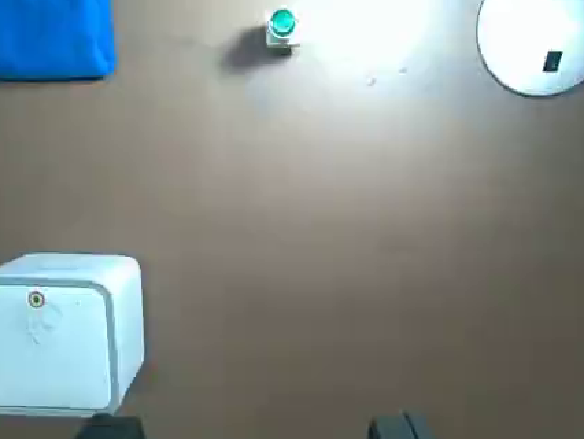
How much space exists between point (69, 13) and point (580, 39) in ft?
1.718

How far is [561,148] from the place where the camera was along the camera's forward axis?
1.938ft

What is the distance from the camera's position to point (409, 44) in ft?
1.880

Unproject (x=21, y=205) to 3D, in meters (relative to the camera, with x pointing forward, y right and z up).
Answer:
(0.609, -0.311, 0.016)

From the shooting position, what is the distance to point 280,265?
0.620 m

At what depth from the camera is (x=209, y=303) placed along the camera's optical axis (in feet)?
2.065

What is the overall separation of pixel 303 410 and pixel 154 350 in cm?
20.1

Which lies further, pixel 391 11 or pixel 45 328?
pixel 391 11

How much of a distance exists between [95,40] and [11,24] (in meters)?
0.085

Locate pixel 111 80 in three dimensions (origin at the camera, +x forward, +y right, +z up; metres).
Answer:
(0.583, -0.195, 0.149)

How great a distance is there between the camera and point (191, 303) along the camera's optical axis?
24.79 inches

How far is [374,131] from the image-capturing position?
0.590m

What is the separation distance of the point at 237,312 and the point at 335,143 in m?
0.228

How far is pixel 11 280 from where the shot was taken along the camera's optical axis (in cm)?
50.4

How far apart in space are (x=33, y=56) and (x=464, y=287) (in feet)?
1.752

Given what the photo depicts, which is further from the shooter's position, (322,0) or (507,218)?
(507,218)

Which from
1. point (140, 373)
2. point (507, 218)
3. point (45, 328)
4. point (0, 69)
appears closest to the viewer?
point (45, 328)

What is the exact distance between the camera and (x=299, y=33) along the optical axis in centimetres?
51.9

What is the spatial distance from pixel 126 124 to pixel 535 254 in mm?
488

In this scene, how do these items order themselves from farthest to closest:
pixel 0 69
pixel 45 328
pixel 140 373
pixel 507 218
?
pixel 140 373
pixel 507 218
pixel 0 69
pixel 45 328

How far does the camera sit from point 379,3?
0.566m

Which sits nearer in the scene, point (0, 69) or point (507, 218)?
point (0, 69)

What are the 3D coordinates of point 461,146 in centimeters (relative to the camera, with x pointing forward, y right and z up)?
(59.2, 18.7, 8.0)
